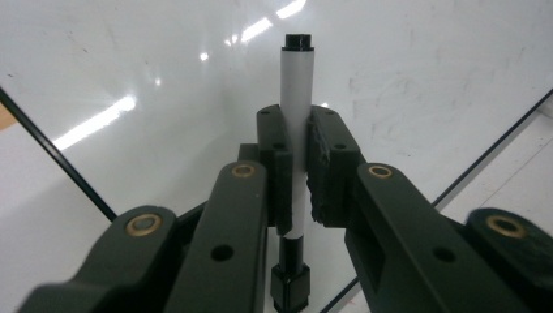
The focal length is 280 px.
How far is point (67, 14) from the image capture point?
9.7cm

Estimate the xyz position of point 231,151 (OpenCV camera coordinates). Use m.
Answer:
(-0.020, -0.002, 0.123)

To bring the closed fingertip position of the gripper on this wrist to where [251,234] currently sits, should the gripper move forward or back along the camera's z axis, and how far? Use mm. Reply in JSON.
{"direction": "back", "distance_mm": 48}

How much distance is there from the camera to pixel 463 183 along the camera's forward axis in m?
0.205

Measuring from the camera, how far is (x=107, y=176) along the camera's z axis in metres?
0.107

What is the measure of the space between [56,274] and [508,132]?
32.3cm

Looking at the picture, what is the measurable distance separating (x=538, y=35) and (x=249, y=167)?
0.738 ft

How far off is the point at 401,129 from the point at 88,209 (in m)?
0.229

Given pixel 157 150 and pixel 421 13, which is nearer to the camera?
pixel 157 150

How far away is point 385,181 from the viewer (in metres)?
0.077

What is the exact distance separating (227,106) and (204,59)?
0.068 ft

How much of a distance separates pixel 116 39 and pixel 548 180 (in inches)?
10.96

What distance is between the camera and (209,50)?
0.115 meters

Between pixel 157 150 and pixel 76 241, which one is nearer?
pixel 157 150

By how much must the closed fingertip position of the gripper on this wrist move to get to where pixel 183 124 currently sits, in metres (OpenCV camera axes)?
(-0.043, -0.008, 0.007)

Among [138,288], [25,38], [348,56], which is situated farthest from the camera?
[348,56]

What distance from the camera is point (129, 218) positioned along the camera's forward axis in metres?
0.065

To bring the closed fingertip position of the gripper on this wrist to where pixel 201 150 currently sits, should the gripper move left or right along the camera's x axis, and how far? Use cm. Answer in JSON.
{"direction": "left", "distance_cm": 3.6}

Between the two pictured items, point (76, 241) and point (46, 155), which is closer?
point (76, 241)

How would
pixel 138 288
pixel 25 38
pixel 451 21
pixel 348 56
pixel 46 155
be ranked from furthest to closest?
1. pixel 46 155
2. pixel 451 21
3. pixel 348 56
4. pixel 25 38
5. pixel 138 288

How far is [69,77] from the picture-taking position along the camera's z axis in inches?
3.91

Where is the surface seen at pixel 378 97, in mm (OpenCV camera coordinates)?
(53, -31, 147)

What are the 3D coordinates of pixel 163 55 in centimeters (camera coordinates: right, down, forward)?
(-4.4, -3.9, 10.9)

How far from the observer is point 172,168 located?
0.377 ft

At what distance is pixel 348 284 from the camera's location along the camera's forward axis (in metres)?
0.152

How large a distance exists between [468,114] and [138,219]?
0.617ft

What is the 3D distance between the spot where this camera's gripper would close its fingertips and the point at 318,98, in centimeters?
3.9
